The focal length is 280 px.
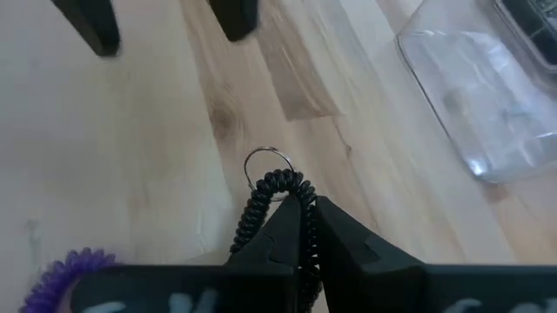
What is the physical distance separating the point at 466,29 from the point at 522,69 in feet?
0.145

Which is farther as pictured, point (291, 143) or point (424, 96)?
point (424, 96)

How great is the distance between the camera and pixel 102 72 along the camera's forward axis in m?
0.137

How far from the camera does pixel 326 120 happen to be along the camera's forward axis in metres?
0.176

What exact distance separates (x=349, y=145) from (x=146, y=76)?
120 mm

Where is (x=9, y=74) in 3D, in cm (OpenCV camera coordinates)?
(-11.8, -3.7, 12.2)

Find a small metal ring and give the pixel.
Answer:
(263, 163)

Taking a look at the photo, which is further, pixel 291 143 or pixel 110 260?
pixel 291 143

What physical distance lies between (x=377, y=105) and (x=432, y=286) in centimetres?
17.7

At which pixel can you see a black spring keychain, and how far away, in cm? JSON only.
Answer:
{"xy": [265, 196], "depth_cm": 11.3}

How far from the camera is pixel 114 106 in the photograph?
5.23 inches

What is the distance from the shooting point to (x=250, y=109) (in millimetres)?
159

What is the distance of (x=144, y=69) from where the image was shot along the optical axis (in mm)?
146

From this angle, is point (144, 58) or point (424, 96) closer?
point (144, 58)

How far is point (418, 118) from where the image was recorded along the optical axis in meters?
0.208

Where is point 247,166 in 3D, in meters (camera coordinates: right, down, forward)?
(-0.017, 0.004, 0.145)

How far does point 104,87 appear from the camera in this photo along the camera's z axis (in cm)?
13.5

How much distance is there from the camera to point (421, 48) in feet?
0.724

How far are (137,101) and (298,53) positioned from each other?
106mm
